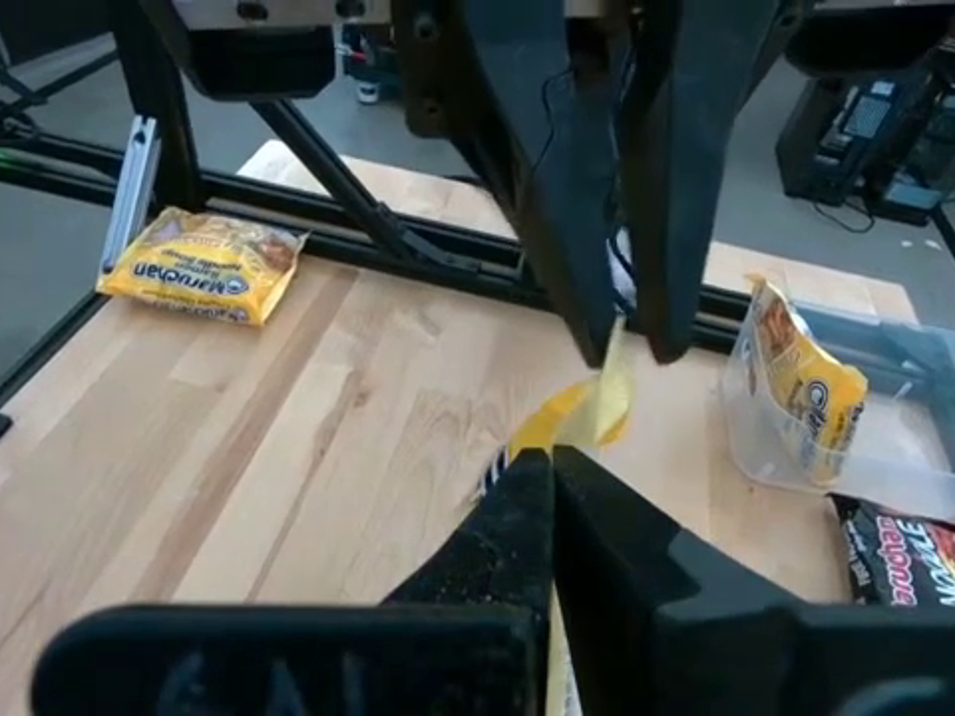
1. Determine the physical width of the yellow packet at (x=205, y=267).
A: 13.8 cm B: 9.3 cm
A
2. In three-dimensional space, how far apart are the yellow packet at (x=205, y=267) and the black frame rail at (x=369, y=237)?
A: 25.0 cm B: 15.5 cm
B
